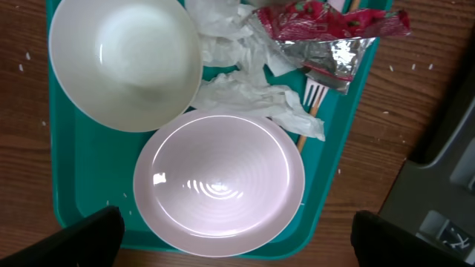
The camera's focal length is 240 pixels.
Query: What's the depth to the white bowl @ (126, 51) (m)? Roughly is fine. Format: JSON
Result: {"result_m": 0.23}
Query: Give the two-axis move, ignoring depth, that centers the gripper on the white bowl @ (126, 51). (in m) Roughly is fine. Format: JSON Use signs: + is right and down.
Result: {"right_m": -0.11, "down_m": -0.04}
